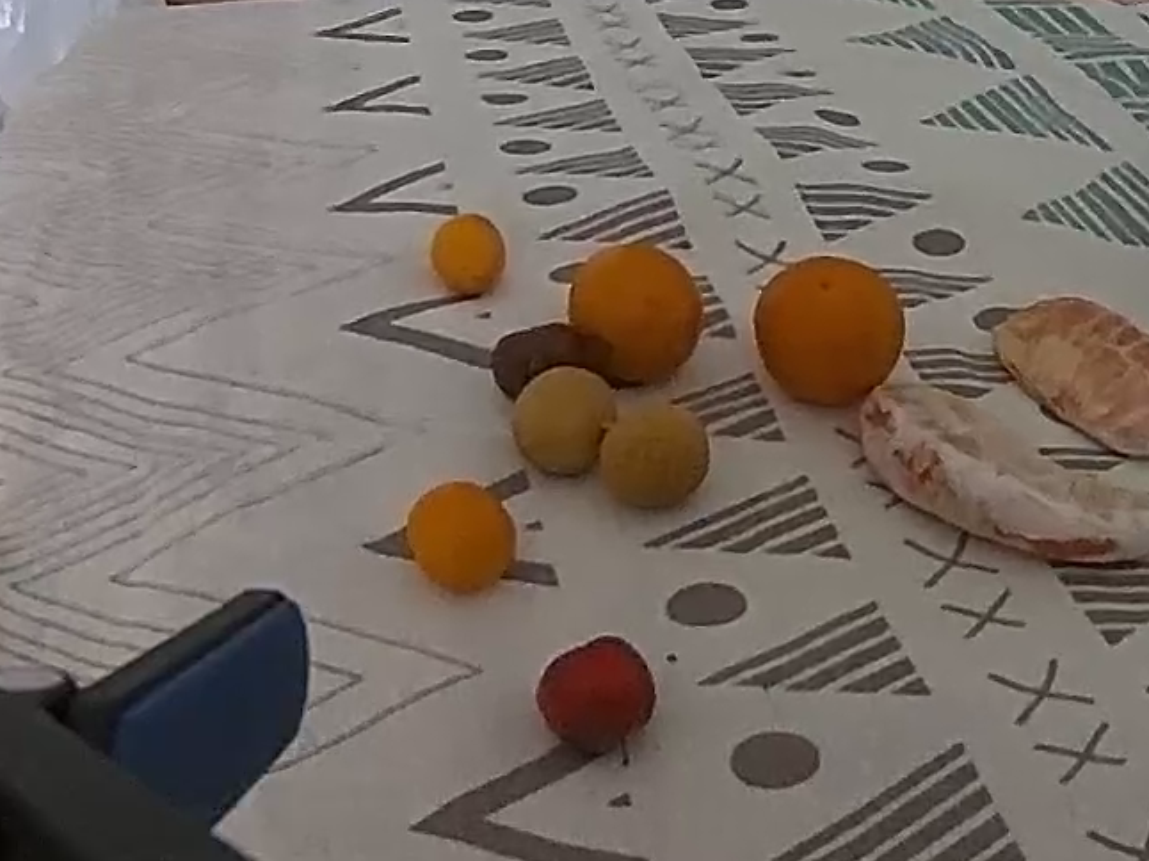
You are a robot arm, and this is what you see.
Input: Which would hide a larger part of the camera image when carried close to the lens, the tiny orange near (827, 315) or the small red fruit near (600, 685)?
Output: the tiny orange
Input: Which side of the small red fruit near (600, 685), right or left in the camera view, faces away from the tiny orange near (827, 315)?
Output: left
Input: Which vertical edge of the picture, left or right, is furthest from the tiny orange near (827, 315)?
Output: left
